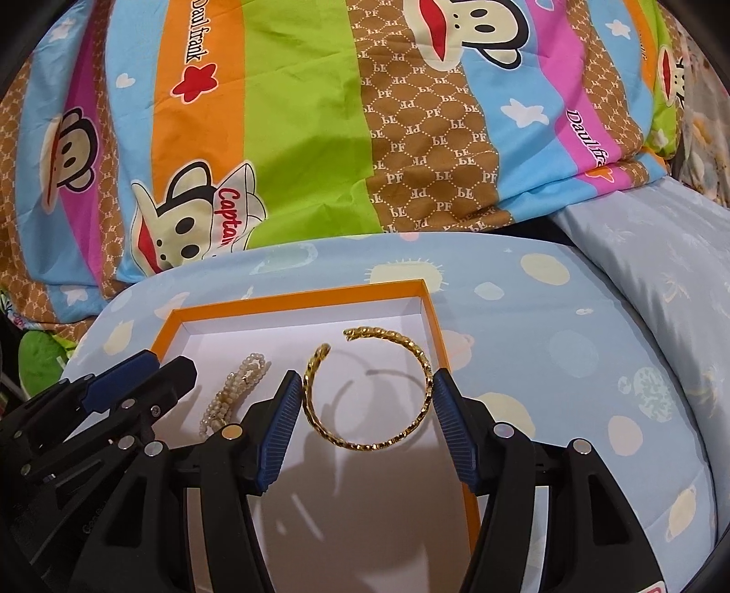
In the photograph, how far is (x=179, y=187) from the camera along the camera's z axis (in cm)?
27.2

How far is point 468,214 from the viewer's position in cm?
28.2

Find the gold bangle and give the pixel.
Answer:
(365, 392)

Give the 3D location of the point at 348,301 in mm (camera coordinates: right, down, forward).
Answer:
(-12, -4, 197)

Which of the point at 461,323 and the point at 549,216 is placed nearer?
the point at 461,323

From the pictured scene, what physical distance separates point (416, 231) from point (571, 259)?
172 mm

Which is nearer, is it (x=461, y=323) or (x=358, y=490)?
(x=358, y=490)

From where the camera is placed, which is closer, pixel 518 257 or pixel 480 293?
pixel 480 293

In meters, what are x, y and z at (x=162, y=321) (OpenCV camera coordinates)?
(-0.205, 0.015, 0.230)

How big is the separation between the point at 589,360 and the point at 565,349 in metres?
0.021

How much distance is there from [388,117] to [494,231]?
0.180 metres

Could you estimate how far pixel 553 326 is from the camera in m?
0.178

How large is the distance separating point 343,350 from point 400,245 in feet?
0.422

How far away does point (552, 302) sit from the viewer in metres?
0.195

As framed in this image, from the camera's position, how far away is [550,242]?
0.860 feet

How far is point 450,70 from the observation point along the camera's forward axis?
0.848ft

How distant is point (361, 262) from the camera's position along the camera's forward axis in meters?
0.259

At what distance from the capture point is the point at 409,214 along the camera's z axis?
294 mm
